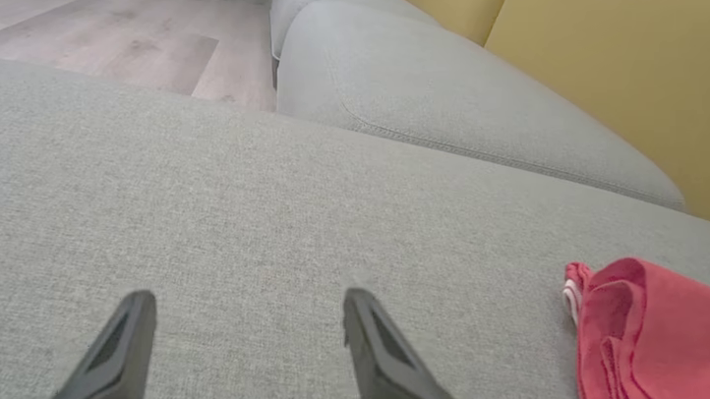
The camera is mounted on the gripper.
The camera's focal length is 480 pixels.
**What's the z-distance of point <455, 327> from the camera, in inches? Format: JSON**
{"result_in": 9.2}

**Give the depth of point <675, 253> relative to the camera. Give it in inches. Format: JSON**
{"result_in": 15.9}

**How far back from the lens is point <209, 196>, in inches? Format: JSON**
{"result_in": 10.4}

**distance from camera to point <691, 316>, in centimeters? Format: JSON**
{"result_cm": 22.8}

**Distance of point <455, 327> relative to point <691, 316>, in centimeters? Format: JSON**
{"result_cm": 9.5}

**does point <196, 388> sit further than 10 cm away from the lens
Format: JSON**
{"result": true}

